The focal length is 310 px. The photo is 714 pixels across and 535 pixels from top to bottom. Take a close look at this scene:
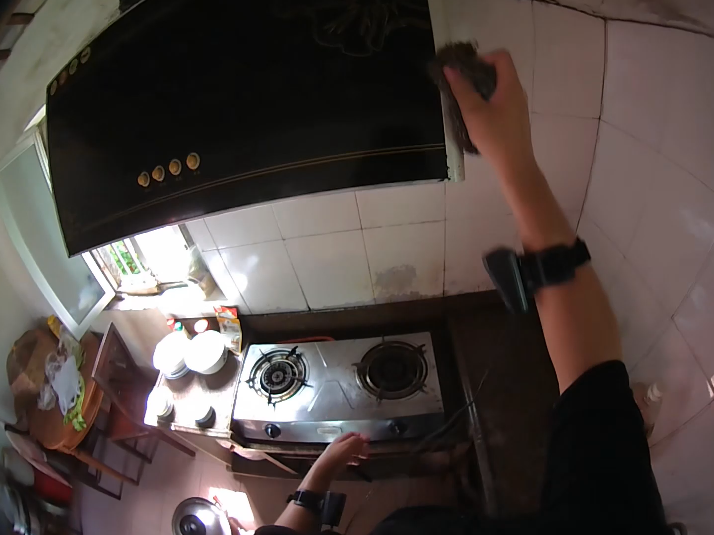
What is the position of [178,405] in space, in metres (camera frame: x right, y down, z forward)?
(-0.732, 0.539, 0.979)

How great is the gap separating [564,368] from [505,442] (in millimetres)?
644

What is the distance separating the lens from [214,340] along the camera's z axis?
1119mm

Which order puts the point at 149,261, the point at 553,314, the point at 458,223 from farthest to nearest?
the point at 149,261, the point at 458,223, the point at 553,314

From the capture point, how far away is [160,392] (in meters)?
1.05

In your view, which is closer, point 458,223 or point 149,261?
point 458,223

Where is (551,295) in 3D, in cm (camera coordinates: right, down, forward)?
(18.9, 2.7, 25.4)

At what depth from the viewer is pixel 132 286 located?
52.78 inches

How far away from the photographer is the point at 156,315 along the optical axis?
1.30 meters

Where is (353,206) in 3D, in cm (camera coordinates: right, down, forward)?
(-1.2, -17.6, 87.4)

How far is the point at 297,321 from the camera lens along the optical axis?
1212 millimetres

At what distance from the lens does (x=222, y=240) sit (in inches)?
38.03

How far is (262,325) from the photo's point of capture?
1216 mm

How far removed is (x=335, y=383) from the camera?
975 millimetres

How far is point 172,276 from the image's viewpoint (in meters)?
1.20

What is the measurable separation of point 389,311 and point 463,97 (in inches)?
38.23

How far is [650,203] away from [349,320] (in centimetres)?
111.0

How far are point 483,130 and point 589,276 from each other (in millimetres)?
174

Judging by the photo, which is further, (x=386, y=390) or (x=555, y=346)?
(x=386, y=390)

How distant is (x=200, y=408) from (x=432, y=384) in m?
0.85

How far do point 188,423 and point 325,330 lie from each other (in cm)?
69.6

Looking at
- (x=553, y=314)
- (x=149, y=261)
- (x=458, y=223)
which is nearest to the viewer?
(x=553, y=314)
